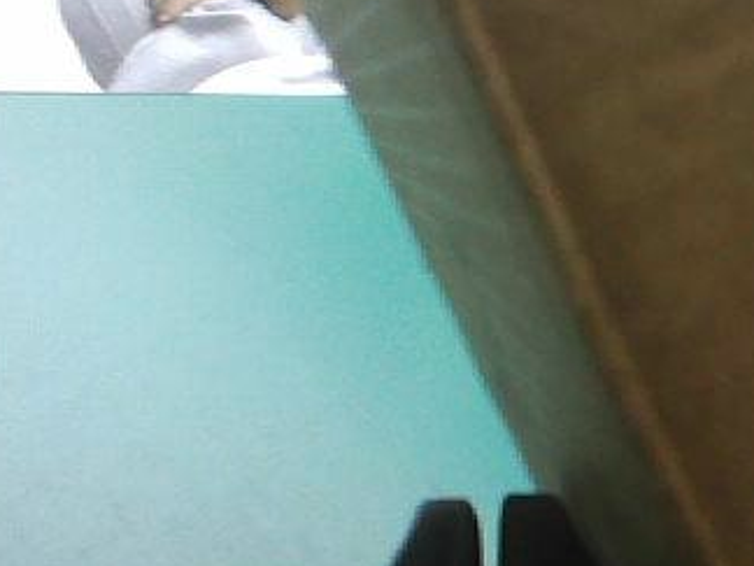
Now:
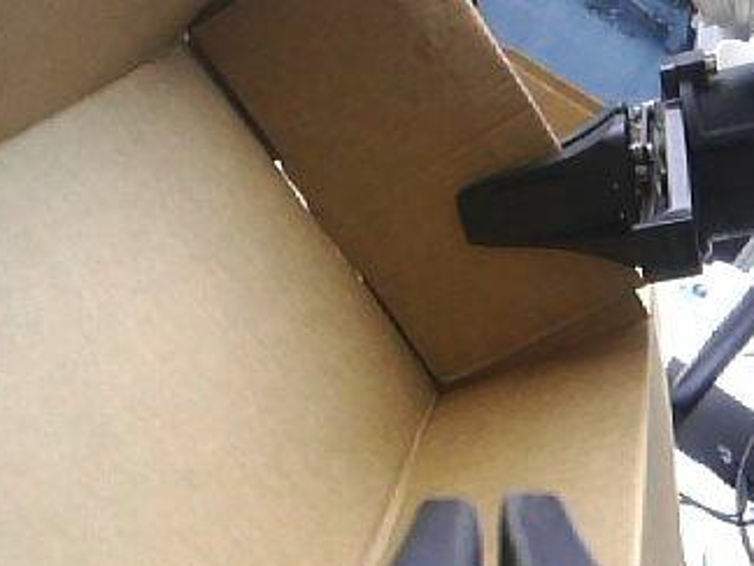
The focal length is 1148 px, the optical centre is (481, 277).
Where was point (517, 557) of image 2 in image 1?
on the gripper
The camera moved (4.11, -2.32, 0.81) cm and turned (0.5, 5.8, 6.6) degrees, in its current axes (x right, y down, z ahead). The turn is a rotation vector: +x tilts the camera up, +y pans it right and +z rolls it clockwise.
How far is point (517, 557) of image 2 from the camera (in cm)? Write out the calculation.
In image 1: it moves with the camera, so can't triangulate
Depth ≈ 10.0 cm
